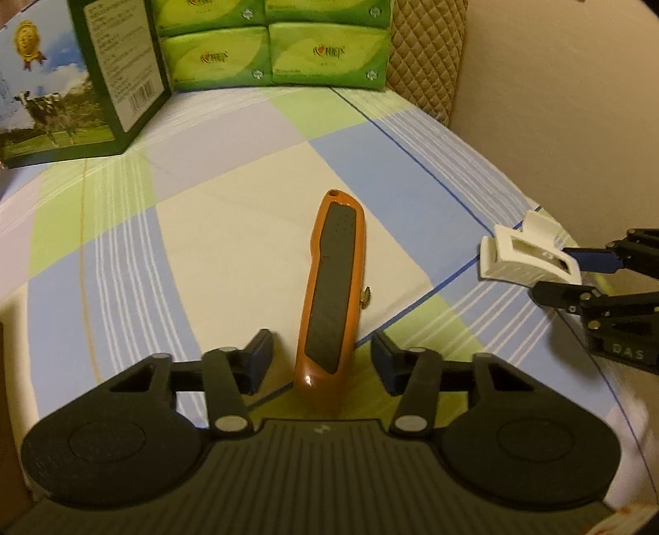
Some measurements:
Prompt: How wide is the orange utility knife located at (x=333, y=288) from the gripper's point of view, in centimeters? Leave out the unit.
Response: 3.3

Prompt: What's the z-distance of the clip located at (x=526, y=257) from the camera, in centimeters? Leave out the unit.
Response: 17.2

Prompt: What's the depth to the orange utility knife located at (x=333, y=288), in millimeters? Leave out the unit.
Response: 167

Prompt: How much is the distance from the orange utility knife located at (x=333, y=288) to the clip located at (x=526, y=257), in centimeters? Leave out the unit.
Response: 13.1

